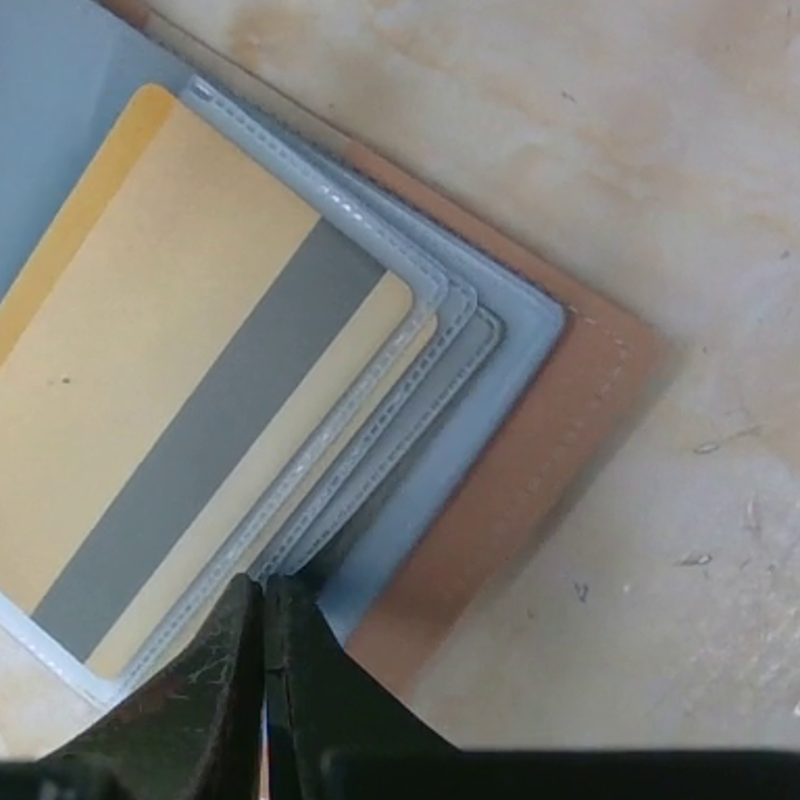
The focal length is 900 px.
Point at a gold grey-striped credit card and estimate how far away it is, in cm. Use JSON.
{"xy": [198, 315], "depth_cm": 14.4}
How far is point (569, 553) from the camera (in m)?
0.145
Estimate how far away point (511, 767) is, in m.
0.034
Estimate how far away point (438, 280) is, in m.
0.136
